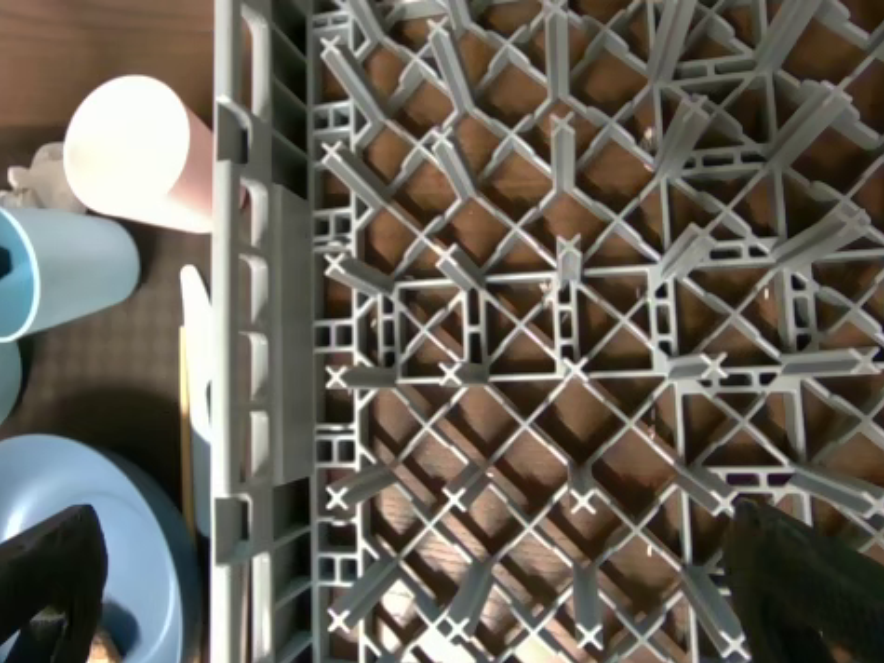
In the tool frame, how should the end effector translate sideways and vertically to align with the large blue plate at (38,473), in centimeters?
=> Left by 24.5 cm, then down by 17.1 cm.
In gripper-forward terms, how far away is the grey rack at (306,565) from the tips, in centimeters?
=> 19.0 cm.
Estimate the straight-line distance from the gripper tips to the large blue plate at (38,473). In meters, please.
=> 0.382 m.
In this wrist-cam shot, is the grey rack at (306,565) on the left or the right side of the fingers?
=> Left.
